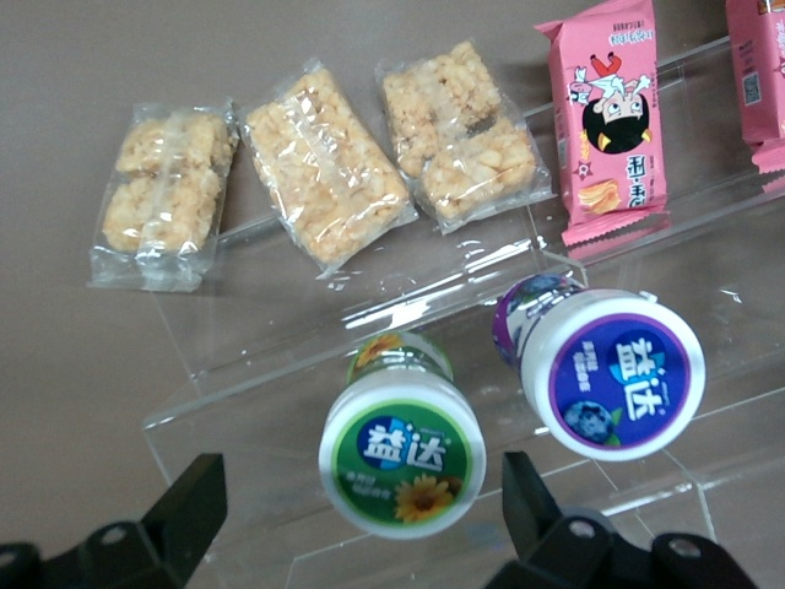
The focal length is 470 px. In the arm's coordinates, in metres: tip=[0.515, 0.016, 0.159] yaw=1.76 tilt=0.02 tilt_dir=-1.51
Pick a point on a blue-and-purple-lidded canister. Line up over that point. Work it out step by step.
Blue-and-purple-lidded canister: pixel (608, 362)
Going straight down, the gripper lands at: (368, 457)
Error right in the image ≈ 0.076 m
Error up in the image ≈ 0.032 m
Image right, in the arm's axes = (cos(yaw), sin(yaw)) = (cos(1.76), sin(1.76)) = (-0.188, 0.982)
Image up, in the arm's axes = (-sin(yaw), cos(yaw)) = (-0.982, -0.188)
Move = error right * image right + error up * image up = 0.076 * (-0.188, 0.982) + 0.032 * (-0.982, -0.188) = (-0.046, 0.069) m
Goal = tip + move = (0.515, 0.016) + (-0.046, 0.069) = (0.469, 0.085) m
Length of the move = sqrt((-0.046)^2 + 0.069^2) = 0.083 m
Lined up to begin with (within 0.02 m)? 0.083 >= 0.02, so no
